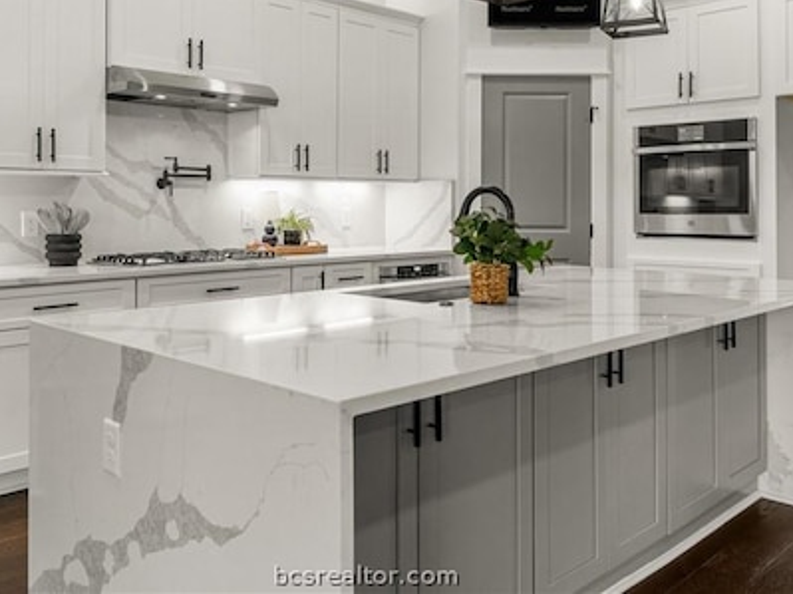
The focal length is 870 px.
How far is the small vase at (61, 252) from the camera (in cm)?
395.5
